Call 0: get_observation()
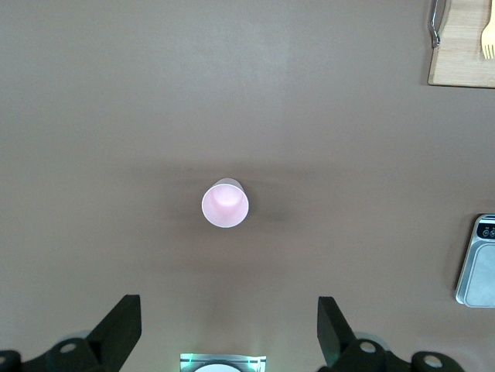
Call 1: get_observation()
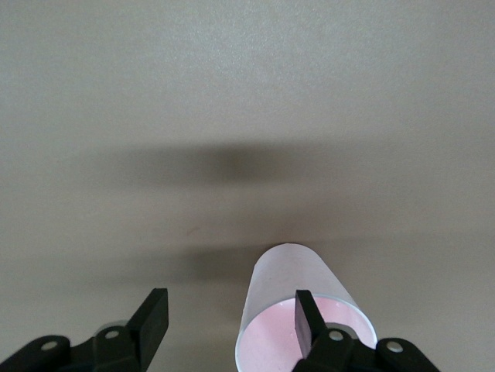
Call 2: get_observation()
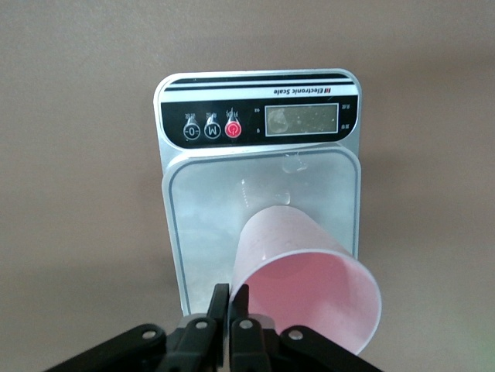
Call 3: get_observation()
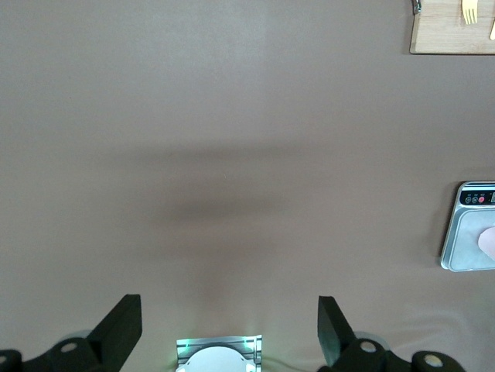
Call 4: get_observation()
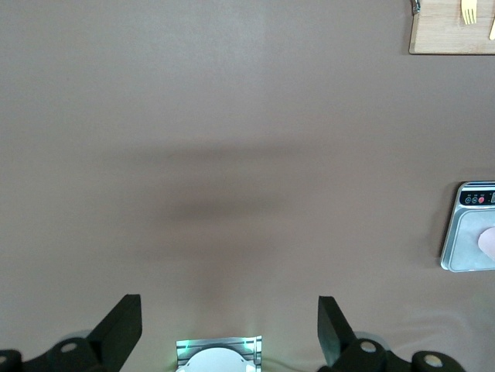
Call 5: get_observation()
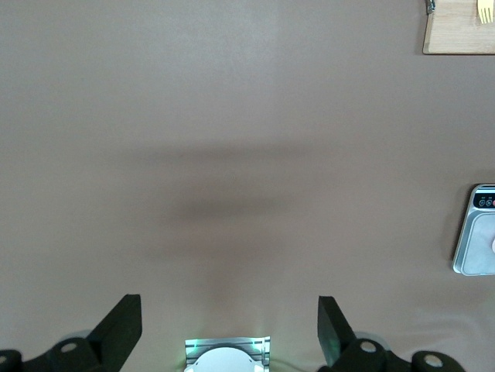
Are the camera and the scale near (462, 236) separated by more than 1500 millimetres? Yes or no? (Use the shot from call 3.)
no
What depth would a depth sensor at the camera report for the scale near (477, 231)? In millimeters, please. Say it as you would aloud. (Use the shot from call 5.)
five hundred ninety-seven millimetres
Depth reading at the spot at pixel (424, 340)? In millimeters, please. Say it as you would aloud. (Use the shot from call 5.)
seven hundred twenty-one millimetres
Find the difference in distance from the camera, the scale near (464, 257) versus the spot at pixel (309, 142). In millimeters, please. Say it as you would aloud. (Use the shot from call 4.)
eighty-three millimetres
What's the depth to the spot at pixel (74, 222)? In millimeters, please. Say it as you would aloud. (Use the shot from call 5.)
five hundred fifty-nine millimetres
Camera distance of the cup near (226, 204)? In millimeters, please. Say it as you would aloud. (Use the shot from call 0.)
five hundred forty-nine millimetres
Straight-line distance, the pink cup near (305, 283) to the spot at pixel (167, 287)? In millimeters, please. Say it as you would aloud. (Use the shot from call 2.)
one hundred twenty-five millimetres
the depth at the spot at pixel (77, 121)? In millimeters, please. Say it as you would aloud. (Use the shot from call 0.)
five hundred twenty-four millimetres
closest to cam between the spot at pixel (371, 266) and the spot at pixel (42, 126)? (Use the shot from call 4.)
the spot at pixel (42, 126)
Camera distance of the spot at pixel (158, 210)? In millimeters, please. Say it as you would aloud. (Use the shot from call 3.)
five hundred sixty-one millimetres
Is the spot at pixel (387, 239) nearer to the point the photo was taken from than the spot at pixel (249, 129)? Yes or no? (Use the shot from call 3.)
no
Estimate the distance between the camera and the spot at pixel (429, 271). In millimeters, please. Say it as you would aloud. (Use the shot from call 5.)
six hundred fifty-five millimetres
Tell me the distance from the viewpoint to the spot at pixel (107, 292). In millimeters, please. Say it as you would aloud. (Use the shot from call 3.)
six hundred eight millimetres
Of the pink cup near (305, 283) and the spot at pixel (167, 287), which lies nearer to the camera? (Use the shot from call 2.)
the pink cup near (305, 283)
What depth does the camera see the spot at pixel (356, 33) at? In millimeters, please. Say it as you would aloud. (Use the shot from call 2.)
two hundred twenty-two millimetres
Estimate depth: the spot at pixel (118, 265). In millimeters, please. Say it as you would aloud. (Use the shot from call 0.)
six hundred one millimetres
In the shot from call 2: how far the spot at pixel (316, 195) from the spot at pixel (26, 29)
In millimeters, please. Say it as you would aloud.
two hundred twenty-nine millimetres
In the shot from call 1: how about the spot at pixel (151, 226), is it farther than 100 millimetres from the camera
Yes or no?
yes
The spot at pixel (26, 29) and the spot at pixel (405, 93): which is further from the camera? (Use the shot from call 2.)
the spot at pixel (405, 93)
